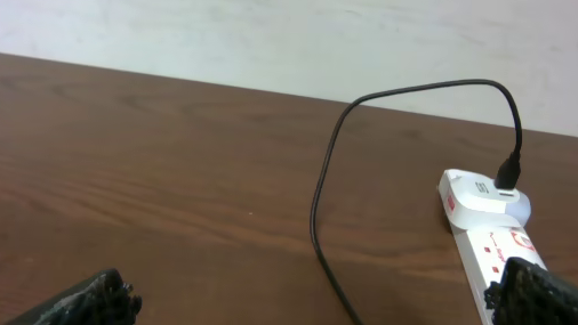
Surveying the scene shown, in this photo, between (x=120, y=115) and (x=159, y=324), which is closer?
(x=159, y=324)

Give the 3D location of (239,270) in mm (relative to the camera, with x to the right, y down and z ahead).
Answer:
(-40, 88, 303)

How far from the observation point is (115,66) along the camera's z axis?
65.5 centimetres

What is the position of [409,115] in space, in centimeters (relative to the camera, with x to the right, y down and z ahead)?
(19.1, -7.4, 57.9)

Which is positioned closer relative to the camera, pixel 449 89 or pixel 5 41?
pixel 449 89

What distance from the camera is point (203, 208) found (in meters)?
0.366

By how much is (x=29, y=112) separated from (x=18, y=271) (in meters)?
0.304

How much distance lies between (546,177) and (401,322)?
1.110ft

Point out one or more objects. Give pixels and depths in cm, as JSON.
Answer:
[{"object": "white adaptor", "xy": [475, 195], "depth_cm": 33.4}]

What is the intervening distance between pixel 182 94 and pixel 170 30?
0.107 meters

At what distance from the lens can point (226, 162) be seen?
1.427 feet

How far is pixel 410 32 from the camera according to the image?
54.0cm

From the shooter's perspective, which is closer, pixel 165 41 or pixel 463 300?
pixel 463 300

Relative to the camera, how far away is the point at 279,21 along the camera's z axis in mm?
566

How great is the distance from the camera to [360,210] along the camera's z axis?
14.87 inches

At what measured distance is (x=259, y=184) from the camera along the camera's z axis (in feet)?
1.326

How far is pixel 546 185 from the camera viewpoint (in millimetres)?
455
